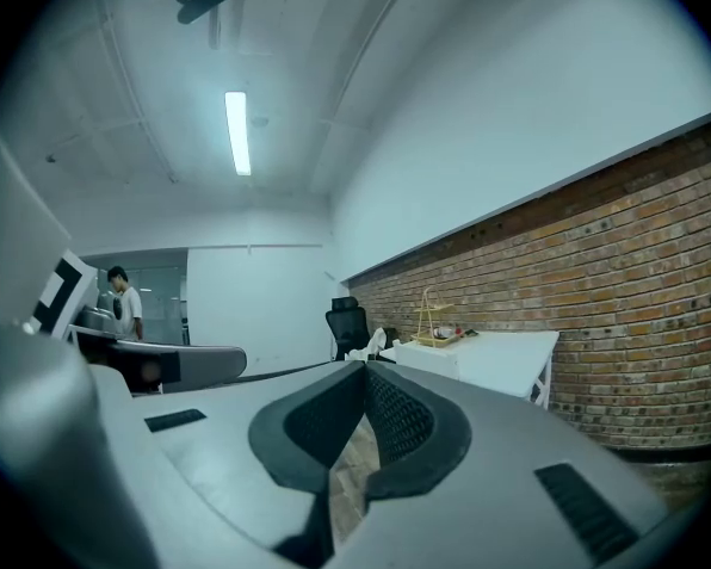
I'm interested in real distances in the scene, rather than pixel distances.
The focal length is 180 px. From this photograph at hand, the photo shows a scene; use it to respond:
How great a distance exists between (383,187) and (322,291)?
1.909 meters

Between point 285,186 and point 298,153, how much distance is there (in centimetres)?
79.6

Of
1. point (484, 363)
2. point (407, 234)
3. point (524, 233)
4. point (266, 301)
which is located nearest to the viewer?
point (484, 363)

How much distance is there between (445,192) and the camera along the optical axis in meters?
0.994

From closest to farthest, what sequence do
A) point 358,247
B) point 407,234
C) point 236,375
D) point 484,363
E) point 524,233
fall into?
point 236,375 < point 484,363 < point 524,233 < point 407,234 < point 358,247

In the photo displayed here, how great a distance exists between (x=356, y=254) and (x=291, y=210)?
5.137 ft

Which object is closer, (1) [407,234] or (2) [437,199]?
(2) [437,199]

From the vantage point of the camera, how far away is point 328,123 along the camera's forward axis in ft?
5.256

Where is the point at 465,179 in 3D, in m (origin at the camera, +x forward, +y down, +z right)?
(0.847, -0.606, 0.633)

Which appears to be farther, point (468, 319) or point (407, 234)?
point (407, 234)

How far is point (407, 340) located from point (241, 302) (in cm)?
237.7

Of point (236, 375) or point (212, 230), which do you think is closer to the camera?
point (236, 375)

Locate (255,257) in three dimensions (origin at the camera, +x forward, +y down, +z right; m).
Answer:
(2.660, -0.419, -1.570)

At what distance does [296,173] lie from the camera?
2.546 meters

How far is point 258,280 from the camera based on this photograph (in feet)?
8.645

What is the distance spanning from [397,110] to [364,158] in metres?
0.713

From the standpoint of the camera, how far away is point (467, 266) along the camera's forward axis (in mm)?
1059

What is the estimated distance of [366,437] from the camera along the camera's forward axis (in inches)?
45.94

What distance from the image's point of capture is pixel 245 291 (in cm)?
254.6

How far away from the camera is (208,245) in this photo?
7.842 ft

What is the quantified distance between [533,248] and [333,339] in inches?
110.83

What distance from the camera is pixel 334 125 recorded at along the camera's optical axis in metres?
1.689

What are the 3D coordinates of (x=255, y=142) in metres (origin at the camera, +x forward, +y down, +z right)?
(1.811, -1.802, -1.312)
